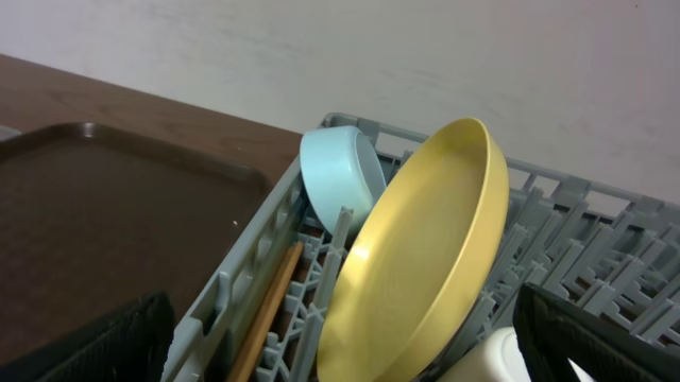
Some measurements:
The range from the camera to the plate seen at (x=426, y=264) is 0.24 m.
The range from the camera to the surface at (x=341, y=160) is 0.31 m.
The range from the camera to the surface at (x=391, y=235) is 0.29 m.
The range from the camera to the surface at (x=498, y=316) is 0.30 m.
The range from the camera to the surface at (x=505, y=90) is 0.55 m.
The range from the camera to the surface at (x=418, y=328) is 0.14 m.
